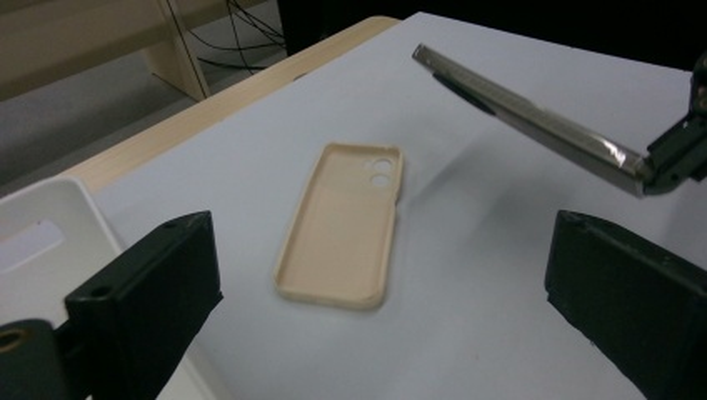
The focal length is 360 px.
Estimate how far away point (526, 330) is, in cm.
23.4
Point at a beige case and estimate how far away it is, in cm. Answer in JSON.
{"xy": [332, 267], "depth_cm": 27.6}
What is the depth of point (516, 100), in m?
0.211
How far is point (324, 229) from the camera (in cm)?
30.2
